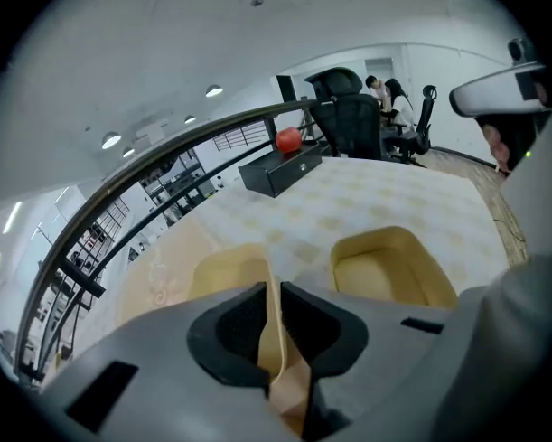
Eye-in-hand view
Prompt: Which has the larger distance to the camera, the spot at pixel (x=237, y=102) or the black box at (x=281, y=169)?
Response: the spot at pixel (x=237, y=102)

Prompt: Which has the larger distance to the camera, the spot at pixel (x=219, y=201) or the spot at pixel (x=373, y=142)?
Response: the spot at pixel (x=373, y=142)

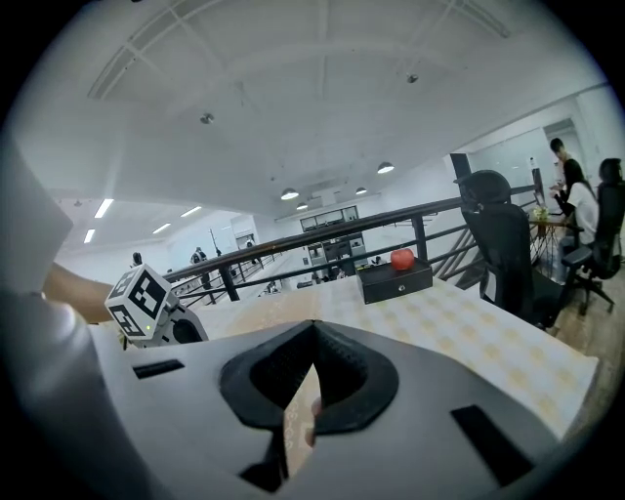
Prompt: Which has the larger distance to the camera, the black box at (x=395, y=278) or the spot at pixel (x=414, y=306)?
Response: the black box at (x=395, y=278)

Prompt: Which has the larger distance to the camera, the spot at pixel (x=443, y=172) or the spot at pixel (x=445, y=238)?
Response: the spot at pixel (x=443, y=172)

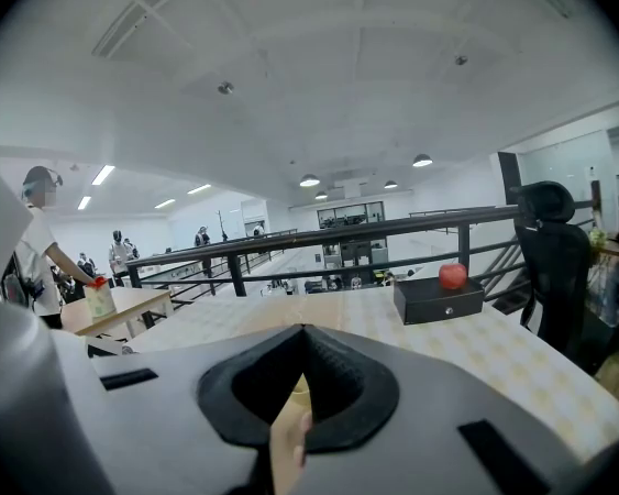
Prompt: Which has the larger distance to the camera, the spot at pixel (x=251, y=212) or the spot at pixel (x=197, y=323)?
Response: the spot at pixel (x=251, y=212)

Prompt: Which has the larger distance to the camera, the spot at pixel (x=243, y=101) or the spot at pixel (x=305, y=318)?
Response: the spot at pixel (x=243, y=101)

